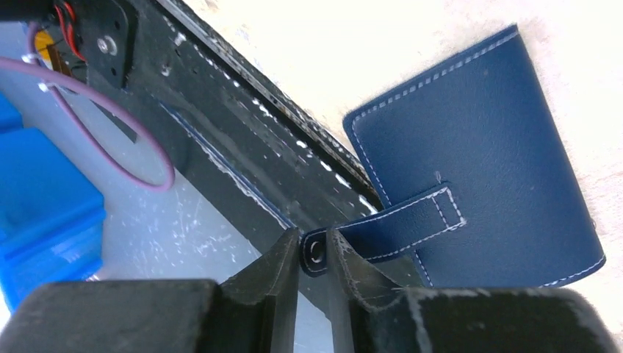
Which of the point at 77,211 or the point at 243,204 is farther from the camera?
the point at 77,211

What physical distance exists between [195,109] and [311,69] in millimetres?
105

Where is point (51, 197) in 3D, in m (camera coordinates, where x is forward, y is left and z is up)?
(0.348, 0.294, -0.018)

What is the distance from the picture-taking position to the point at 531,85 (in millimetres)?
123

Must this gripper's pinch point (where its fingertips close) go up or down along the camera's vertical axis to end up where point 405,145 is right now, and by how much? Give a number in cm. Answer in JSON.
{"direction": "up", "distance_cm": 4.2}

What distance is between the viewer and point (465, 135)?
132 mm

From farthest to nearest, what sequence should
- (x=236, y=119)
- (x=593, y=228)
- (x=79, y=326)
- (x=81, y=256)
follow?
(x=81, y=256), (x=236, y=119), (x=593, y=228), (x=79, y=326)

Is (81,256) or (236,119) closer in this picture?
(236,119)

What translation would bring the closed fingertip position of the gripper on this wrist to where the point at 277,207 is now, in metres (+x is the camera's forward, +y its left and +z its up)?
(0.086, 0.028, 0.006)

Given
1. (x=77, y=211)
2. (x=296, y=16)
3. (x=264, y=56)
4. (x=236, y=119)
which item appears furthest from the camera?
(x=77, y=211)

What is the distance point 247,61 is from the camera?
0.648 ft

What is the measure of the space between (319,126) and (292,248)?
9.9cm

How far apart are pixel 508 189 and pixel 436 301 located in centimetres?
12.1

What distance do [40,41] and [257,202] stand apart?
0.878 ft

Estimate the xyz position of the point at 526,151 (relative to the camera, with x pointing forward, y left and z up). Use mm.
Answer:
(127, -84, 12)

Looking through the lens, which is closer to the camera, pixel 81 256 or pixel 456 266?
pixel 456 266

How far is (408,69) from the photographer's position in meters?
0.152

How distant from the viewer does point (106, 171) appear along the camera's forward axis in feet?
1.133

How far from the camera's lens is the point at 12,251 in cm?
30.3

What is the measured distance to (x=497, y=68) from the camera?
0.406 ft

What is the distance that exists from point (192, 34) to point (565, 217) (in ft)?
0.759

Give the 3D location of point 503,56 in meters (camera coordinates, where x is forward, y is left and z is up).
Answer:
(0.123, -0.072, 0.048)

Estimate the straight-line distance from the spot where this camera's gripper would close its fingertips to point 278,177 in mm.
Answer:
84

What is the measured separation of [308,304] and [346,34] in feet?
0.674

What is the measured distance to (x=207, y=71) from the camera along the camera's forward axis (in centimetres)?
21.3

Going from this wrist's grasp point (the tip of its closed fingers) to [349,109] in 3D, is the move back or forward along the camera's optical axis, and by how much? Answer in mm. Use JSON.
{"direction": "forward", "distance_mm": 29}

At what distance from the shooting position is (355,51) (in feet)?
0.527
